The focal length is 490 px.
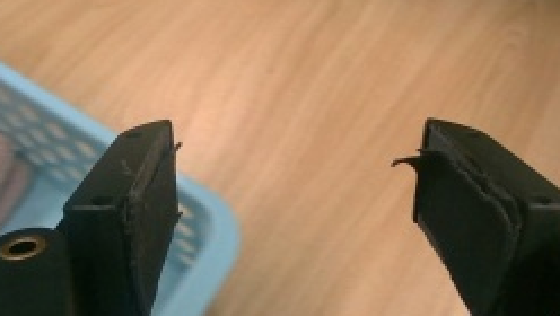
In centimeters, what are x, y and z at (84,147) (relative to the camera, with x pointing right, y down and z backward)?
(-7.3, -0.4, -18.0)

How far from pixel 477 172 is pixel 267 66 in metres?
0.230

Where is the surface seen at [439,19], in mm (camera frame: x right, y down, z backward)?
(108, -95, -339)

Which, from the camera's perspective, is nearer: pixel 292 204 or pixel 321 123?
pixel 292 204

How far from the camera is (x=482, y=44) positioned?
1.084 feet

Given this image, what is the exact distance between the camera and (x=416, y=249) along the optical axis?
9.84 inches

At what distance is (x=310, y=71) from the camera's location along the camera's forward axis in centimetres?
30.4

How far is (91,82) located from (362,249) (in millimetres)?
181

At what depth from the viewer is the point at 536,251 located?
7.5cm

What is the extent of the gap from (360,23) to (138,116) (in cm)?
15.8

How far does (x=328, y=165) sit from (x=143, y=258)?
19.7 centimetres

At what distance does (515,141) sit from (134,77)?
0.748ft

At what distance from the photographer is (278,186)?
0.261 metres

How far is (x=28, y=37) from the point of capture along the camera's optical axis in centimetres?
29.9

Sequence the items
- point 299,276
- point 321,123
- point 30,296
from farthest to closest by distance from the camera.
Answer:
point 321,123 > point 299,276 > point 30,296

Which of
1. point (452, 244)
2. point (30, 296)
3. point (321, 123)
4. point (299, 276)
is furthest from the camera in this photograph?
point (321, 123)

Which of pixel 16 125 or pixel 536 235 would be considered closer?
pixel 536 235

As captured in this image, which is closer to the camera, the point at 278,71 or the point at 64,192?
the point at 64,192

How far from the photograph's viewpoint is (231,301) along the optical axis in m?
0.227

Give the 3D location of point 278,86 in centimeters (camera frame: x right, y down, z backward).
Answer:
(-0.1, -4.2, -29.5)

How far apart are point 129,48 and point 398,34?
0.174m

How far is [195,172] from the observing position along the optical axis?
0.853ft

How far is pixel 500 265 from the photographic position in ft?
0.254
